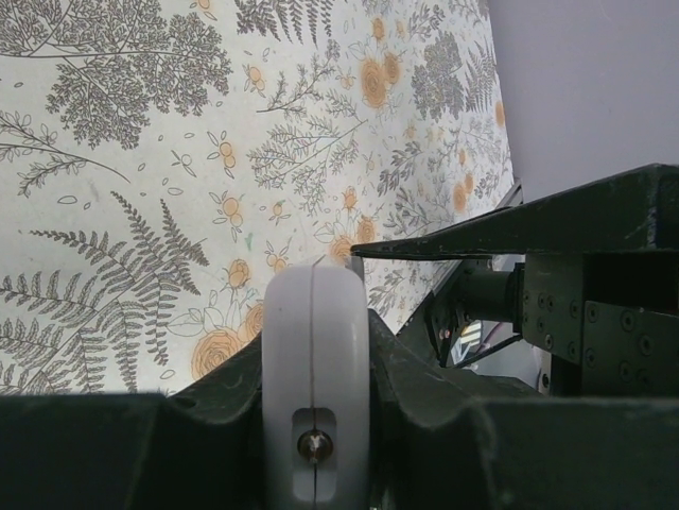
Can you tell if the spot at pixel (46,218) is closer to the camera than the spot at pixel (388,61)? Yes
How much distance lies between the spot at pixel (388,61) and the spot at pixel (79,236), point to point in cm? Digits only. 34.3
How far apart are the spot at pixel (397,70) and the spot at pixel (69,381) in real space, point to point in cm? Digits only. 39.9
how far apart the spot at pixel (300,485) and the spot at pixel (354,26)
Use cm. Digits only. 41.5
i need the depth for the spot at pixel (300,485)
Use cm. Digits only. 6.7
How much farther away does the spot at pixel (354,26) sit than the spot at pixel (79,236) in cm? Digits only. 18.4
Quick one: depth of the spot at pixel (397,70) in cm? Digits only. 46.5
Report the depth value at the spot at pixel (69,381). Use cm. Digits only. 21.8
